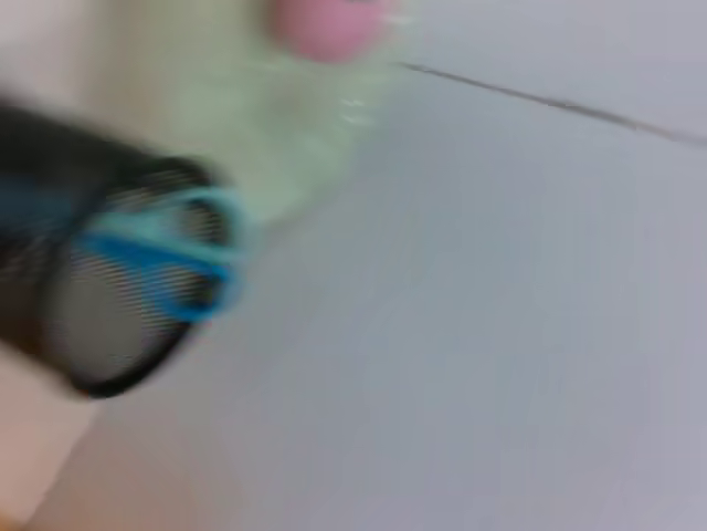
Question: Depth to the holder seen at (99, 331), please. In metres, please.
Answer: 0.197 metres or so.

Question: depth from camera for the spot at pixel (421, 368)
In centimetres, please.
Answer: The camera is 36.8 centimetres from the spot at pixel (421, 368).

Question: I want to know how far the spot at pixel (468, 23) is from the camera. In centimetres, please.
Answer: It's about 49.5 centimetres away.

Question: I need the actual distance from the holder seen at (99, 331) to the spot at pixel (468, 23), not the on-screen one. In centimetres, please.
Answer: roughly 39.1 centimetres

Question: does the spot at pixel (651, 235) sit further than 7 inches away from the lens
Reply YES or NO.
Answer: YES

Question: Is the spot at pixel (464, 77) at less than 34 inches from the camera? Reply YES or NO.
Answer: YES

